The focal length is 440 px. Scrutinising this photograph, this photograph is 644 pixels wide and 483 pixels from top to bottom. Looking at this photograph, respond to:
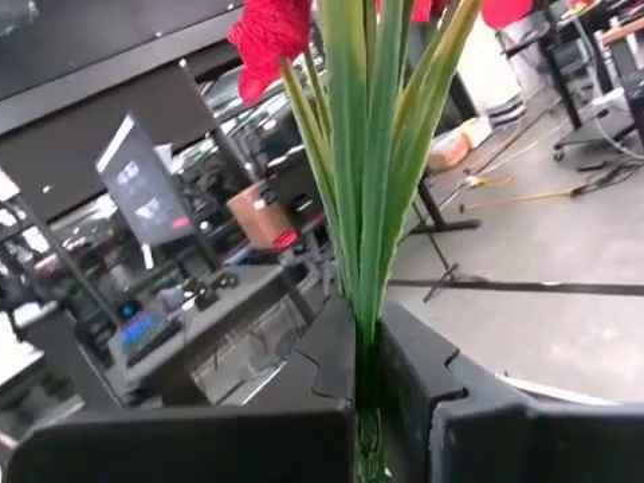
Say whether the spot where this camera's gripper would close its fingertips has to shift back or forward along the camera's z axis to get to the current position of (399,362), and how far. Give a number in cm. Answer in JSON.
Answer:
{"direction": "back", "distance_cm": 3.4}

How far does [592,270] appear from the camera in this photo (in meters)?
2.03

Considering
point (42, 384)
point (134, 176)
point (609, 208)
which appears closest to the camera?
point (134, 176)

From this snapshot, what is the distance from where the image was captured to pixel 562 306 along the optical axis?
75.92 inches

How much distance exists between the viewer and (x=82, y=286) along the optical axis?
10.604ft

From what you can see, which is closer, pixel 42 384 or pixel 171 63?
pixel 42 384

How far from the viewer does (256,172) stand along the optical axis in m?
3.84

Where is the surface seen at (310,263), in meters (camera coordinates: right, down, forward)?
(-0.091, 0.180, 3.562)

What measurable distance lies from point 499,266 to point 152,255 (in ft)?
6.36

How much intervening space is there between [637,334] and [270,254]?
1805 millimetres

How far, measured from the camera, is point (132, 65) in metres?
3.42

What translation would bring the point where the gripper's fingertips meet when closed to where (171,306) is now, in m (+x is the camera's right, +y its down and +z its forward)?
(-0.458, 0.174, 1.183)

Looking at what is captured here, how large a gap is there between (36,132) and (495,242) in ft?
10.74

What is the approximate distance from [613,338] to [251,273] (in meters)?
1.40

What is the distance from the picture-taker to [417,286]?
9.371ft

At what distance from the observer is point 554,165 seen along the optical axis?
3.33 meters

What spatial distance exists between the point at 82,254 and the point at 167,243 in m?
2.40

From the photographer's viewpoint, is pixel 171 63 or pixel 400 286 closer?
pixel 400 286

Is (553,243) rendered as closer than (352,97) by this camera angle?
No

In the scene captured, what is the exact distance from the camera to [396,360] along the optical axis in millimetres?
76

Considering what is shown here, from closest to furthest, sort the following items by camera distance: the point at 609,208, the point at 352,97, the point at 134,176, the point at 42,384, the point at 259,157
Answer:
1. the point at 352,97
2. the point at 134,176
3. the point at 609,208
4. the point at 42,384
5. the point at 259,157

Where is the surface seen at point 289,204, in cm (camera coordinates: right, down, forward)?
(-18.2, -20.6, 243.7)

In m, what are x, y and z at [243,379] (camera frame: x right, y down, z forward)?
(-0.524, 0.921, 2.920)

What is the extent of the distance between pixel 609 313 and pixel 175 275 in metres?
2.83

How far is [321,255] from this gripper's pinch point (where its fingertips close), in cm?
336.9

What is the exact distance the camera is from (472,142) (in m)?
4.96

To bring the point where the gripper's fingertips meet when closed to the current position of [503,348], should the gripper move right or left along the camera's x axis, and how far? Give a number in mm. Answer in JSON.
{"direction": "right", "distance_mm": 793}
